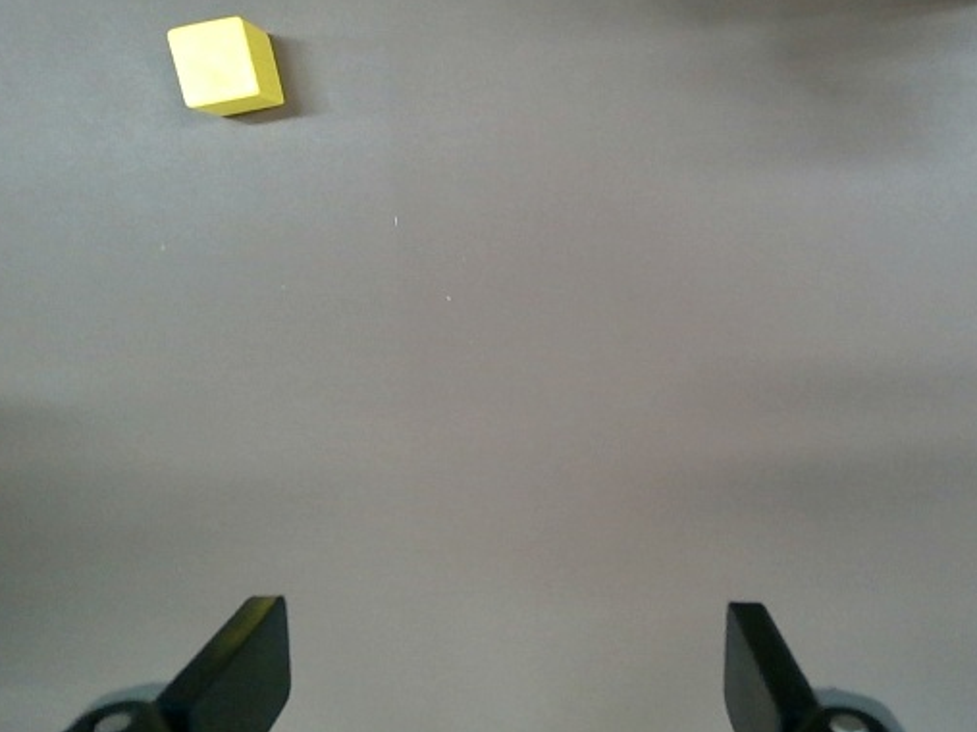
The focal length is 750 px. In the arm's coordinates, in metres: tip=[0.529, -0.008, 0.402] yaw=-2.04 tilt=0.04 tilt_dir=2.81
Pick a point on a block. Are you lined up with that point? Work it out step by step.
Block: at (222, 56)
Spot straight below the gripper: (540, 344)
Offset right in the image ≈ -0.199 m
Offset up in the image ≈ 0.196 m
Image right, in the arm's axes = (cos(yaw), sin(yaw)) = (cos(-2.04), sin(-2.04)) = (-0.452, -0.892)
Image up, in the arm's axes = (-sin(yaw), cos(yaw)) = (0.892, -0.452)
Move = offset right × image right + offset up × image up = -0.199 × (-0.452, -0.892) + 0.196 × (0.892, -0.452) = (0.265, 0.089) m
Goal = tip + move = (0.529, -0.008) + (0.265, 0.089) = (0.794, 0.081) m
Distance to move = √(0.265² + 0.089²) = 0.280 m
Lined up (within 0.02 m)? 0.280 ≥ 0.02, so no
